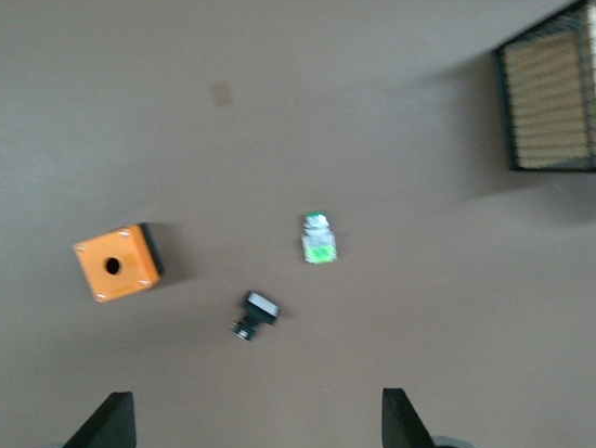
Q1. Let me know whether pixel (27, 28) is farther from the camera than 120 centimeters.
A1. nope

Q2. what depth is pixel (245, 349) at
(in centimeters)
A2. Its depth is about 58.4 centimeters.

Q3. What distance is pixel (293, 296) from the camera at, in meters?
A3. Estimated at 0.574 meters.

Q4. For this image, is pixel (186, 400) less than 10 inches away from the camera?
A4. nope

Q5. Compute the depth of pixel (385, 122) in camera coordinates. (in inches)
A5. 21.4 inches or so.

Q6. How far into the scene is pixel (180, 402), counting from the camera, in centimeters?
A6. 59.3 centimeters, roughly.

